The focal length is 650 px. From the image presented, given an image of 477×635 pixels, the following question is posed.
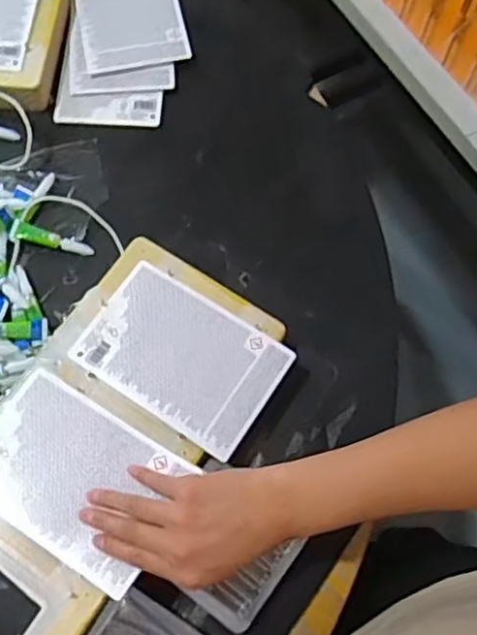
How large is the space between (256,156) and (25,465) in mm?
407

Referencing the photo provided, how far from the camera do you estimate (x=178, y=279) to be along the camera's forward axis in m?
0.601

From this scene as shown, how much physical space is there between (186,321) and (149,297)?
41mm

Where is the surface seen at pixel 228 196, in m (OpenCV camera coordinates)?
(-0.013, -0.127, 0.697)

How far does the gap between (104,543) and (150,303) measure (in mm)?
213

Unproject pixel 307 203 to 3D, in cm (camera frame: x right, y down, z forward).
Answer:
(7.0, -11.8, 69.6)

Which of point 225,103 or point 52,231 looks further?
point 225,103

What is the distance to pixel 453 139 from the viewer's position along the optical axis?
0.739 meters

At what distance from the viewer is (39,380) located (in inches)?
21.04

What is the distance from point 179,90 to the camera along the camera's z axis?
721 mm

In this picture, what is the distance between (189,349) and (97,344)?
0.270 ft

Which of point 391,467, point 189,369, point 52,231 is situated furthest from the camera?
point 52,231

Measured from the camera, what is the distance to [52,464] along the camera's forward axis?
0.509 metres

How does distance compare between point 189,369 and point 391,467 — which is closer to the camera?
point 391,467

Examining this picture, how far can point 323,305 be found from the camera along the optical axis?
64.1 cm

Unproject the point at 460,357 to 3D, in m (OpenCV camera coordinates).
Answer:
(0.466, 0.088, 1.435)

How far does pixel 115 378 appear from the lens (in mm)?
564

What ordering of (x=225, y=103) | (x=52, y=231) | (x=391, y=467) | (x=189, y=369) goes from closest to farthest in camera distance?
(x=391, y=467)
(x=189, y=369)
(x=52, y=231)
(x=225, y=103)

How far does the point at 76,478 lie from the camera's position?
0.507m

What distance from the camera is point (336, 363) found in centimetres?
62.4

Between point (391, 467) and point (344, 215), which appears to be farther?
point (344, 215)

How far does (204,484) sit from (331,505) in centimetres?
8.8

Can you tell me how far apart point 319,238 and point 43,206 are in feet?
0.927
